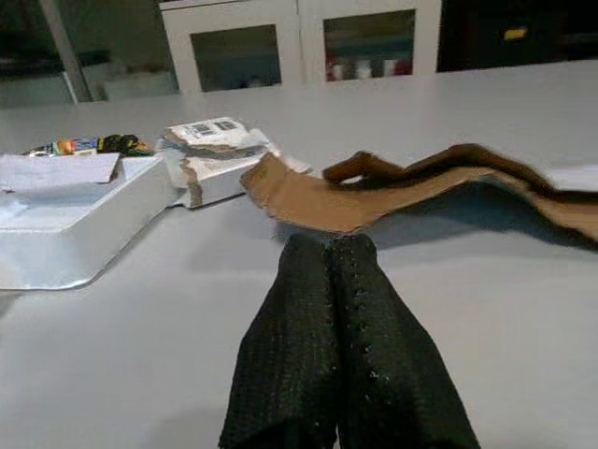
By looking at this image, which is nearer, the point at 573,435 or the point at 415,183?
the point at 573,435

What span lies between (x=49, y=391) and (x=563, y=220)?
23.6 cm

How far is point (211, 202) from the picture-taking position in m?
0.28

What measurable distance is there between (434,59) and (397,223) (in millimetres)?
925

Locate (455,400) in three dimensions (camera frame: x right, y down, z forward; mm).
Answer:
(24, 28, 58)

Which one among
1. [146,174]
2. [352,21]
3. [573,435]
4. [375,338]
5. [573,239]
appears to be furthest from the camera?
[352,21]

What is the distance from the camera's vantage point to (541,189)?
0.701 feet

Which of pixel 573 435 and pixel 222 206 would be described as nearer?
pixel 573 435

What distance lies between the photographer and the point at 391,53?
1.02m

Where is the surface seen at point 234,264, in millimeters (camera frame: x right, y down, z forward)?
(-35, 25, 206)

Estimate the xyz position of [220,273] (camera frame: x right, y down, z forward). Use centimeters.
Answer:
(-4.1, 2.9, 19.9)

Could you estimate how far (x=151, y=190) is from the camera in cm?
25.6

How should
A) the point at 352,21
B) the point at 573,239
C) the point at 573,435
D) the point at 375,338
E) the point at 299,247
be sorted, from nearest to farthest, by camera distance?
the point at 375,338
the point at 299,247
the point at 573,435
the point at 573,239
the point at 352,21

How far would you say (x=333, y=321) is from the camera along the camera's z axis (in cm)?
6.7

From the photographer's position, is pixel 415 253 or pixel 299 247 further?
pixel 415 253

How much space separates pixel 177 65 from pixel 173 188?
0.90m

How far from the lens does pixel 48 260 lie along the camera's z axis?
0.630 ft

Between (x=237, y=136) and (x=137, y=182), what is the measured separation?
94 millimetres

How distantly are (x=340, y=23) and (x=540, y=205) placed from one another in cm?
93.9

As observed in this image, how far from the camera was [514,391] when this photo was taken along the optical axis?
0.12 meters

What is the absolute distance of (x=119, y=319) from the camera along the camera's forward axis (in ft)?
0.57

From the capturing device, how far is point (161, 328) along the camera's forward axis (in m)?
0.17
